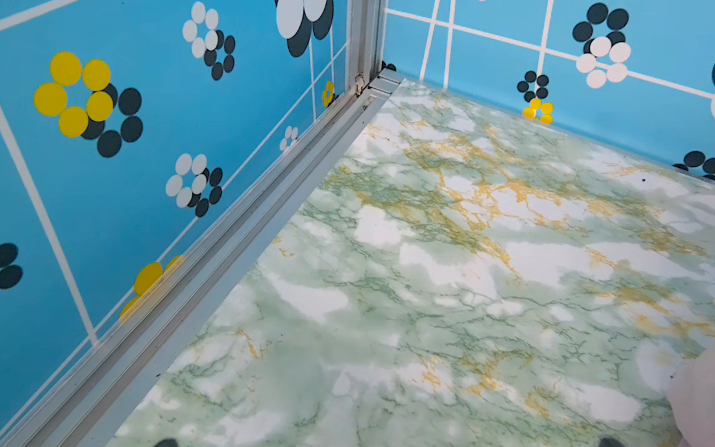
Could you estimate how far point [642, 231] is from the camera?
38.1cm
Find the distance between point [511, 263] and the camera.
35.1cm
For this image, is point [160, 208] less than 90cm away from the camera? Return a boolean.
true
